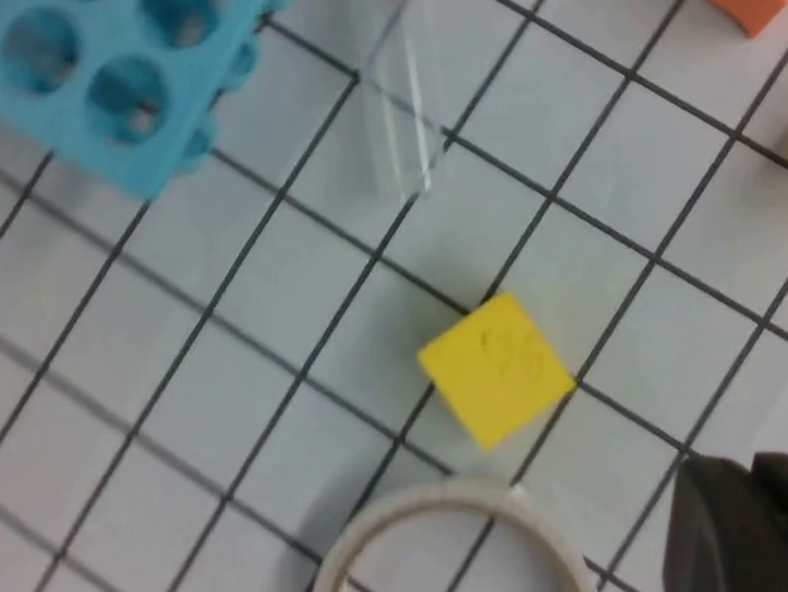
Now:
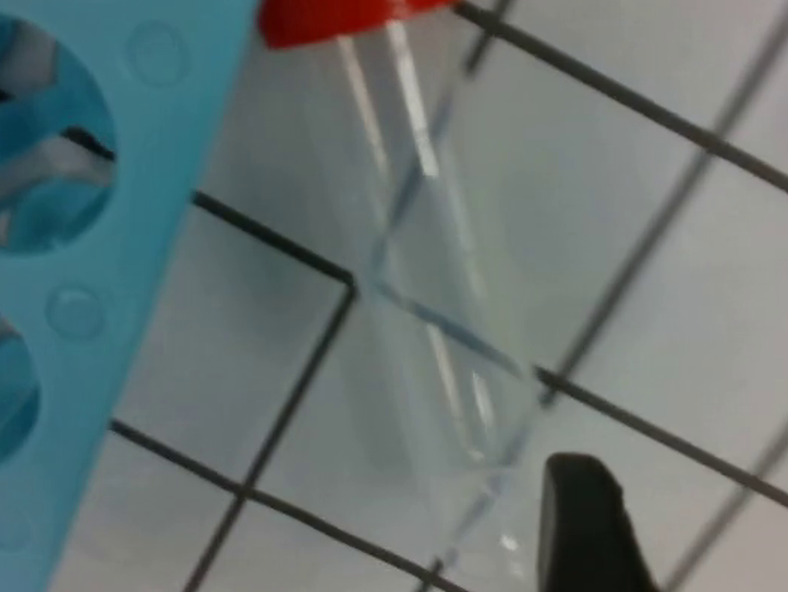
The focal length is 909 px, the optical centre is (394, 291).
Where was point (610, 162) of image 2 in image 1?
[485, 23]
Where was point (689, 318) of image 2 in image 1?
[522, 103]
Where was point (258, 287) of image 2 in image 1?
[305, 76]
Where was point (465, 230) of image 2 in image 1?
[413, 52]
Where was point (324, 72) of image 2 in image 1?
out of view
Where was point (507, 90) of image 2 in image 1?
out of view
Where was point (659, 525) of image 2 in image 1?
[505, 221]
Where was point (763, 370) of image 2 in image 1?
[559, 133]
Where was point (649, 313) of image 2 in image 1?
[502, 100]
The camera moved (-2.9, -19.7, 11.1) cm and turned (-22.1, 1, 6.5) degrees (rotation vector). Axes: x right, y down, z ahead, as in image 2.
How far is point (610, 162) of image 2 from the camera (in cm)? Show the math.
Match in image 1: (485, 23)
Lens distortion: small
With the camera's turn undone = (485, 23) rotated by (22.1, -1, -6.5) degrees = (427, -442)
Parallax in y = -442 - 162 = -604 px
Pixels from centre = -442 - 291 = -733 px
Depth = (focal length × move down - pixels from centre × move ahead) / parallax = (909 × (-19.7) - (-733) × 11.1) / (-604) = (-17907.3 - (-8136.3)) / (-604) = -9771 / (-604) = 16.2 cm
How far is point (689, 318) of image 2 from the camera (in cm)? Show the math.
Match in image 1: (522, 103)
Lens distortion: small
With the camera's turn undone = (522, 103) rotated by (22.1, -1, -6.5) degrees = (479, -332)
Parallax in y = -332 - 318 = -650 px
Pixels from centre = -332 - 291 = -623 px
Depth = (focal length × move down - pixels from centre × move ahead) / parallax = (909 × (-19.7) - (-623) × 11.1) / (-650) = (-17907.3 - (-6915.3)) / (-650) = -10992 / (-650) = 16.9 cm
